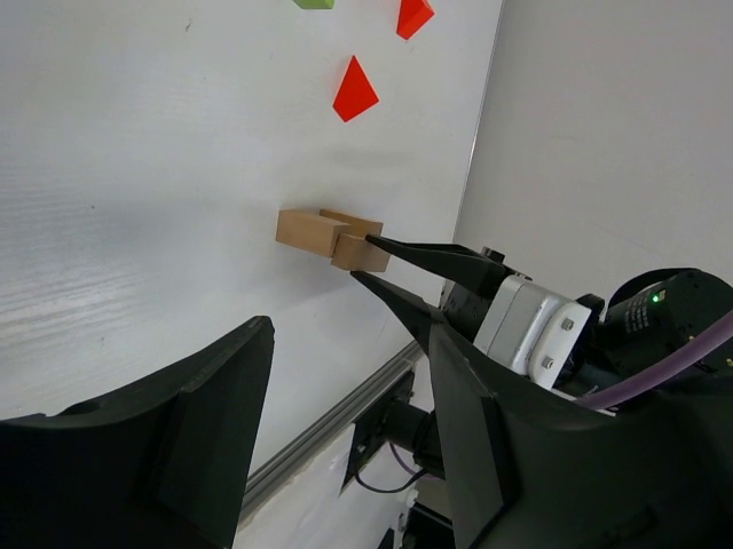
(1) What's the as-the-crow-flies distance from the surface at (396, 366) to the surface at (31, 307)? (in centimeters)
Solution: About 52.7 centimeters, straight-line.
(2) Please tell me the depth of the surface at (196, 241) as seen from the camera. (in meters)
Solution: Maybe 0.275 meters.
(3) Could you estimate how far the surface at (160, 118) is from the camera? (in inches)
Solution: Looks like 9.1 inches.
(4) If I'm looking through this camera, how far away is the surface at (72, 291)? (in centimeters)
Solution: About 21.5 centimeters from the camera.
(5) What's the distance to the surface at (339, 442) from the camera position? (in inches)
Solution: Somewhere near 21.6 inches.
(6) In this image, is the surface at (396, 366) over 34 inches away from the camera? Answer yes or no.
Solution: No.
